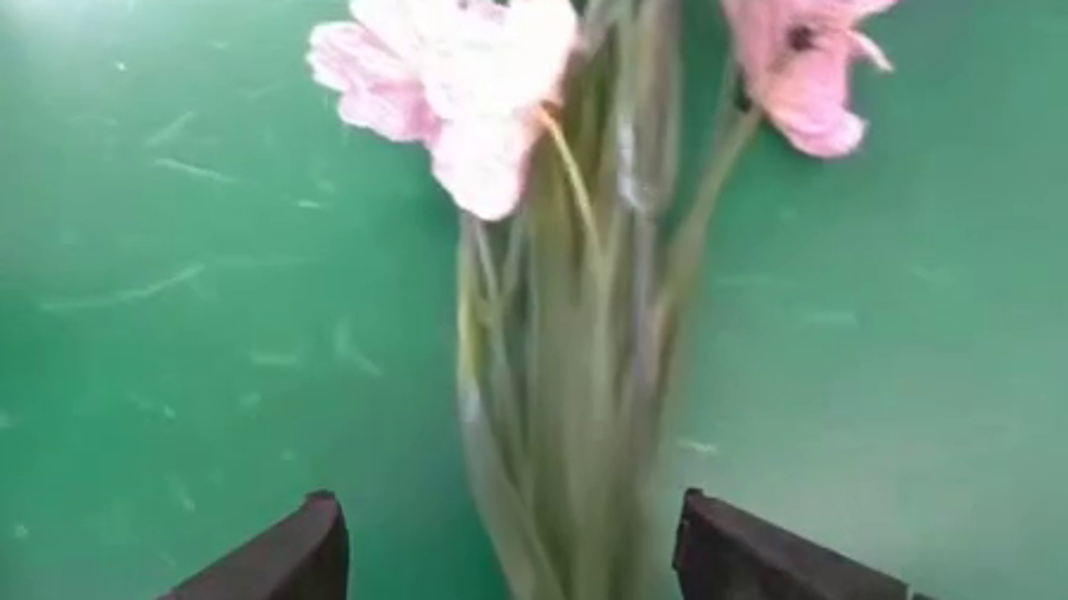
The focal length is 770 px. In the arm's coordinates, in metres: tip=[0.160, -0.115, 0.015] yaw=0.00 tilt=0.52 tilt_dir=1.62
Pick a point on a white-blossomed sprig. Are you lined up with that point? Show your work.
White-blossomed sprig: at (573, 435)
Spot straight below the gripper: (511, 526)
Offset right in the image ≈ 0.011 m
Offset up in the image ≈ 0.016 m
Image right, in the arm's axes = (cos(yaw), sin(yaw)) = (cos(0.00), sin(0.00)) = (1.000, 0.000)
Image up, in the arm's axes = (-sin(yaw), cos(yaw)) = (0.000, 1.000)
Move = offset right × image right + offset up × image up = 0.011 × (1.000, 0.000) + 0.016 × (0.000, 1.000) = (0.011, 0.016) m
Goal = tip + move = (0.160, -0.115) + (0.011, 0.016) = (0.171, -0.099) m
Distance to move = √(0.011² + 0.016²) = 0.019 m
Lined up (within 0.02 m)? 0.019 < 0.02, so yes
